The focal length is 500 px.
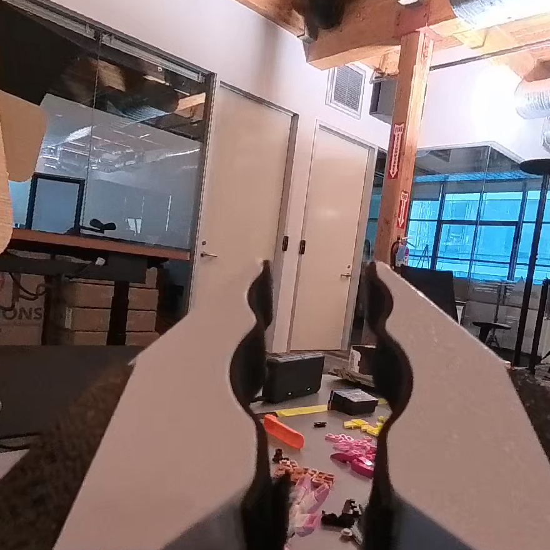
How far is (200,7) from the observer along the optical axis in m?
4.39

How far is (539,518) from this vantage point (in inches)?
2.45

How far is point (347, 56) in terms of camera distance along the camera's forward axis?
15.758 ft

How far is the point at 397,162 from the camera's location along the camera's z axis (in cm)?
414.8

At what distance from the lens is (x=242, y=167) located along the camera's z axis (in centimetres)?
483.8

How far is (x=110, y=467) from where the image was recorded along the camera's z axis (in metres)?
0.07

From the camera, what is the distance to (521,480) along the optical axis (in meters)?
0.07

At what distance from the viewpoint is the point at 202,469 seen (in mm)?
73

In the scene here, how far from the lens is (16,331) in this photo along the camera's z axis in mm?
3819

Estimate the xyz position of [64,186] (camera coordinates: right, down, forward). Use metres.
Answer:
(-0.967, -0.396, 2.505)
